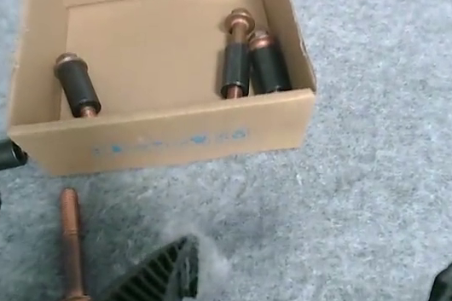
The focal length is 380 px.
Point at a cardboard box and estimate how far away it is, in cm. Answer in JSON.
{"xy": [148, 34], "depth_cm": 28.0}
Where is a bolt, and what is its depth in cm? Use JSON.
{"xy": [76, 300], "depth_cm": 18.9}
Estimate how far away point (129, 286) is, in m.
0.094
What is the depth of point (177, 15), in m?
0.287
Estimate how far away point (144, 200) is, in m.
0.224
